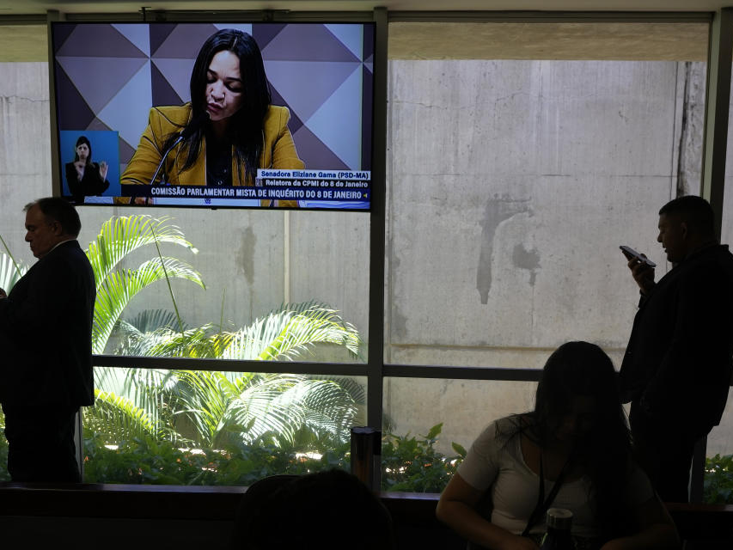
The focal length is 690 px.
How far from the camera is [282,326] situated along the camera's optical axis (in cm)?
371

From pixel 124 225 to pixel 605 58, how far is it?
107 inches

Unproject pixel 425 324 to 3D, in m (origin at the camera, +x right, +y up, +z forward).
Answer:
(0.32, -0.27, 3.75)

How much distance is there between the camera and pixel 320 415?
145 inches

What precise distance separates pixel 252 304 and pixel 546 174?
5.61 feet

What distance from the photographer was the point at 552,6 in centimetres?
335

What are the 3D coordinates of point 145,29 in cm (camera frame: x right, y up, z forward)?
(-108, 120, 336)

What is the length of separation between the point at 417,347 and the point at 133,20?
7.31 ft

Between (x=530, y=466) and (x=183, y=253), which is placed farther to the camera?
(x=183, y=253)

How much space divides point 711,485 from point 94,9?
156 inches

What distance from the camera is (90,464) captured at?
3.73 meters

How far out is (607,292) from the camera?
3.71 metres

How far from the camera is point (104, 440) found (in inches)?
149

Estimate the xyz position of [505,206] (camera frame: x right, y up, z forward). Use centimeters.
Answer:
(74, 36, 367)

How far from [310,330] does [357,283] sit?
0.36 meters

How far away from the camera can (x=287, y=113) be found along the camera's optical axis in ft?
11.1

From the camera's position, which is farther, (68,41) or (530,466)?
(68,41)

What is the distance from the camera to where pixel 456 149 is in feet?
12.1

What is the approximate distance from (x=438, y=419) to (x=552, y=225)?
1210 mm

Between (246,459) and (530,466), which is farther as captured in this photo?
(246,459)

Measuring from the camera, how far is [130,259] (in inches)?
149
